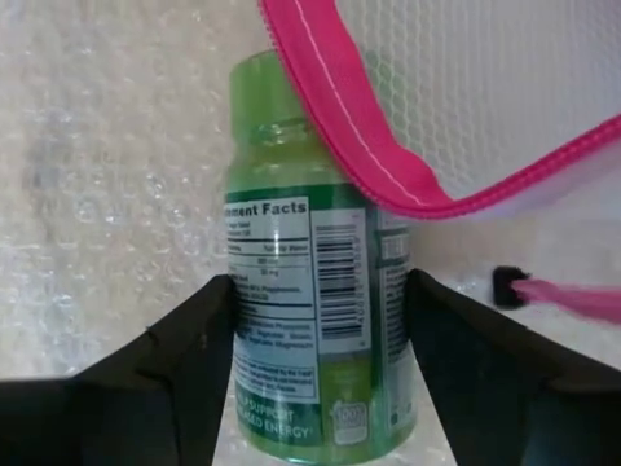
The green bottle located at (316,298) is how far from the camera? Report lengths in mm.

91 mm

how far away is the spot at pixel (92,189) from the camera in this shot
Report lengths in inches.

5.3 in

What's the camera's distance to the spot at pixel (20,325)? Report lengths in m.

0.138 m

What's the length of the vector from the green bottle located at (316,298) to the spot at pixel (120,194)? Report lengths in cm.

8.1 cm

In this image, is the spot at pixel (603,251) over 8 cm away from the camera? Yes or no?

Yes

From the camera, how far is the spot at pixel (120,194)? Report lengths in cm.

13.4 cm

